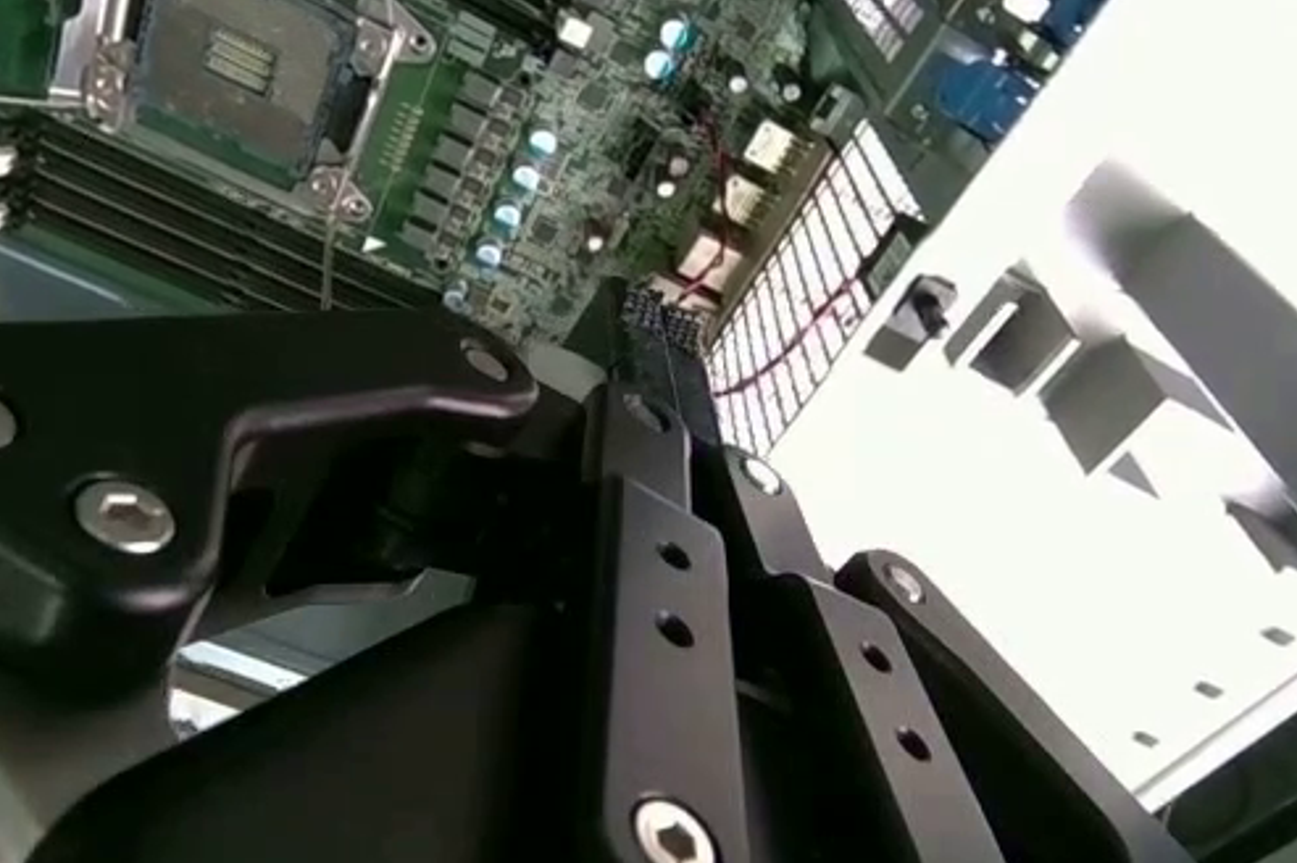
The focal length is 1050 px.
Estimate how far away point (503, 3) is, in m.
0.298
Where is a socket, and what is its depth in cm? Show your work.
Pixel: (259, 30)
Opposite edges: (147, 24), (325, 108)
Span in the image = sqrt((325 - 147)**2 + (108 - 24)**2) = 197 px
Real span ~ 5.6 cm
Depth = focal length * real span / span in the image = 1050 * 5.6 / 197 = 29.8 cm
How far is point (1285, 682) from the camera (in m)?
0.482
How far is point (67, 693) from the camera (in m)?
0.074
